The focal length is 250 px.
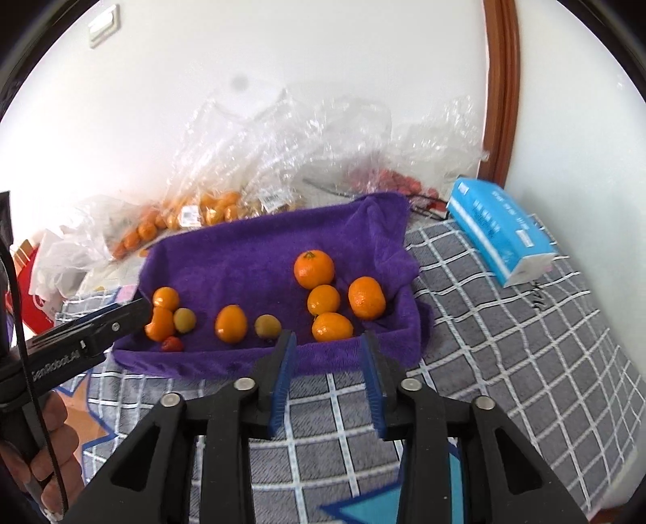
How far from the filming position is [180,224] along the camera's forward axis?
1.287 feet

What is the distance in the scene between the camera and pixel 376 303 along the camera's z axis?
0.218 meters

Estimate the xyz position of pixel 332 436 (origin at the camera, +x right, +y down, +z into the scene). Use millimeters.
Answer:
(4, 130, 170)

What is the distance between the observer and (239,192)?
401 millimetres

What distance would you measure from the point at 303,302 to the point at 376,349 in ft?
0.567

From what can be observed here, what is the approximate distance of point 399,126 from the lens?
16.10 inches

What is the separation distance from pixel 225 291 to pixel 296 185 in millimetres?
181

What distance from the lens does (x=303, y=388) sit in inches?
8.03

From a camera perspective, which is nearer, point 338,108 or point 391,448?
point 391,448

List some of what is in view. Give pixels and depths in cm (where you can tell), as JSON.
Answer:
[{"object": "blue tissue pack", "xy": [499, 229], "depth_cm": 23.5}, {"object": "green stem", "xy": [309, 255], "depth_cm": 25.9}, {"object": "oval orange fruit", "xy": [230, 323], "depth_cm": 22.0}, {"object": "white wall", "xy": [282, 48]}, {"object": "yellow-green fruit", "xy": [185, 319], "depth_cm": 23.7}, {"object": "grey checked cloth", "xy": [524, 342], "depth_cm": 19.0}]

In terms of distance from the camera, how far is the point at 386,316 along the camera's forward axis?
23.2 centimetres

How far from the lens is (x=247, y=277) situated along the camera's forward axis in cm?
29.6

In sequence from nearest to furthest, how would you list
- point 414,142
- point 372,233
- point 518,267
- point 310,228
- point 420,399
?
point 420,399 → point 518,267 → point 372,233 → point 310,228 → point 414,142

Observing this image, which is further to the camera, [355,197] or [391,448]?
[355,197]

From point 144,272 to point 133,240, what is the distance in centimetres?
17.3

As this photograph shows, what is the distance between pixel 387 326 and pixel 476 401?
16.4 centimetres

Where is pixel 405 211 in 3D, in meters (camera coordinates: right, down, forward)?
(0.108, -0.088, 0.329)

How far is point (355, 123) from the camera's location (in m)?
0.257
